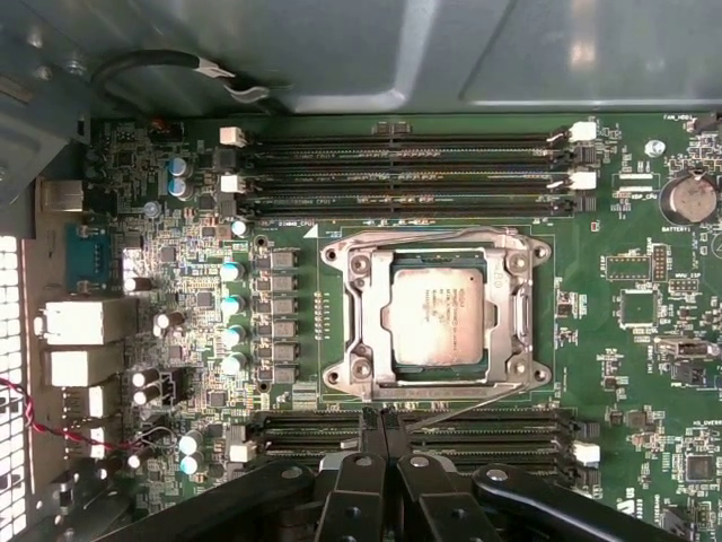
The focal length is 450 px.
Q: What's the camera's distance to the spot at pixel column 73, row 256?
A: 19.7 centimetres
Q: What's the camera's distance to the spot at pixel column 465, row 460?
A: 20.3 centimetres
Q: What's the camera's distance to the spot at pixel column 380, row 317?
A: 20.0 centimetres
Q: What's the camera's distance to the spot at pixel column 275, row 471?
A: 10.4 centimetres
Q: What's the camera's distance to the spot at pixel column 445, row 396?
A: 20.7 centimetres
